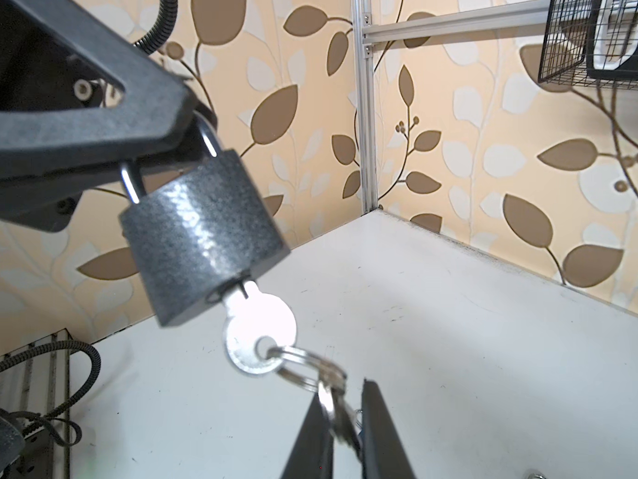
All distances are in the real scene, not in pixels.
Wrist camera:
Q: distance between the spot at pixel 387,286 and the spot at pixel 417,415?
24.1 cm.
How far does the camera sit from the white table located at 517,360?
41.7 cm.
What depth does the camera see the key located at 261,331 at?
7.6 cm.
Work out how far the dark grey padlock located at 201,235 is from the camera's viewpoint.
7.2 cm.
Say the depth of the spot at pixel 387,286.
59.0 cm.
Between the white table located at 517,360 and the key located at 261,331, how far is it?
47.0 cm.
